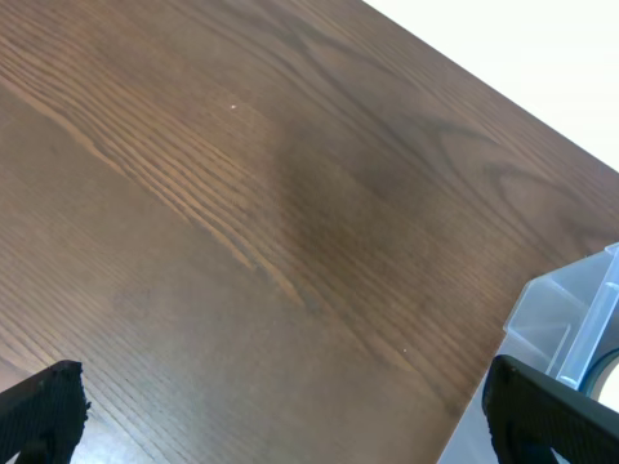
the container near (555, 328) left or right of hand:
right
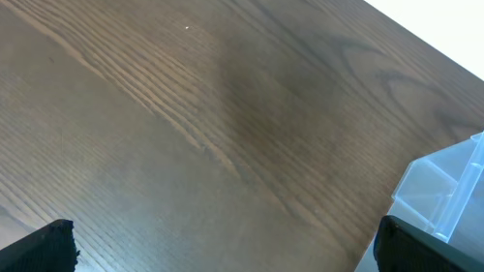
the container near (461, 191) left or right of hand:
right
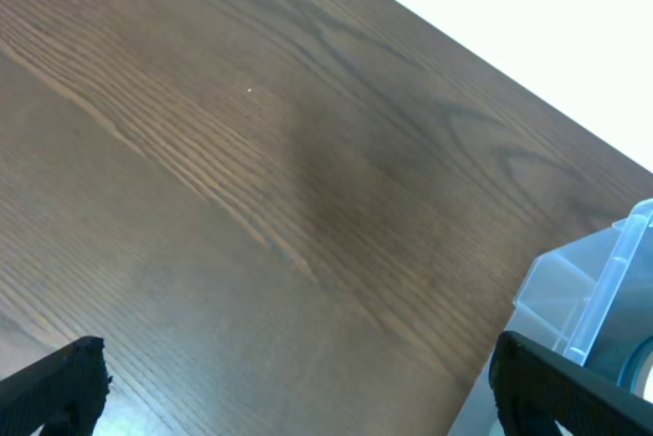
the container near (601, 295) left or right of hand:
right
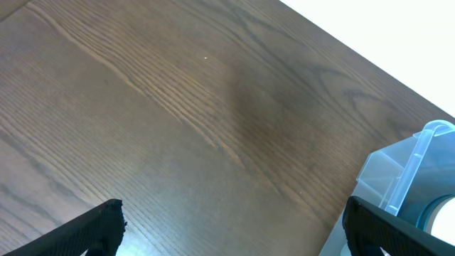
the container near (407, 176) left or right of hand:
right
